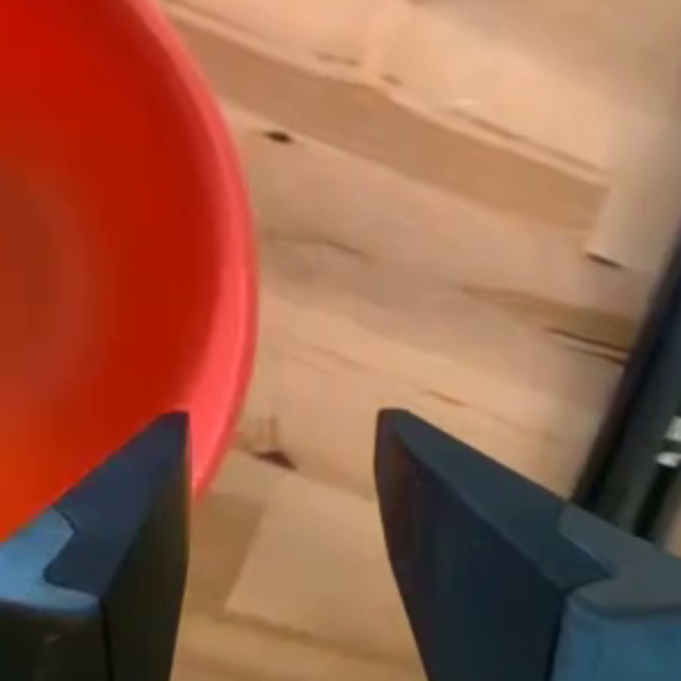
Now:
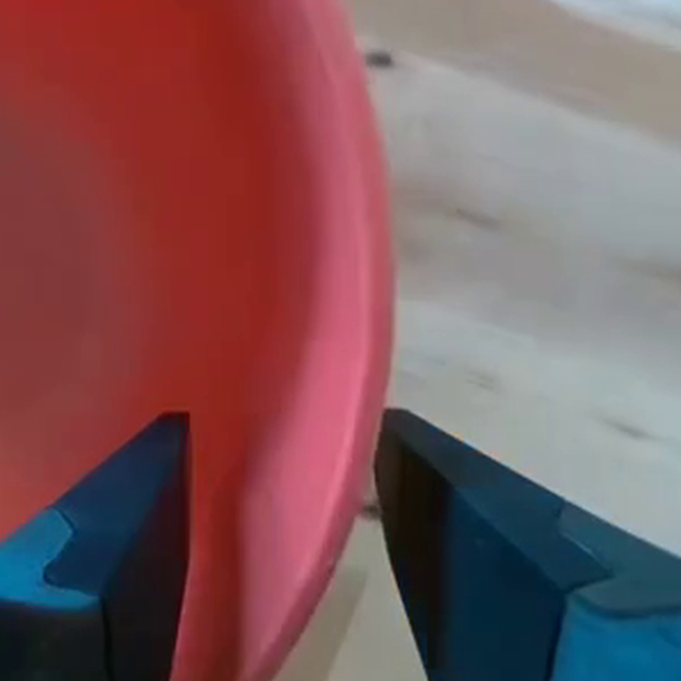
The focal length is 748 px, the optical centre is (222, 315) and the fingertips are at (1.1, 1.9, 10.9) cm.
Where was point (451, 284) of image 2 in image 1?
[329, 295]
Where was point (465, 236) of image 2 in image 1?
[339, 261]
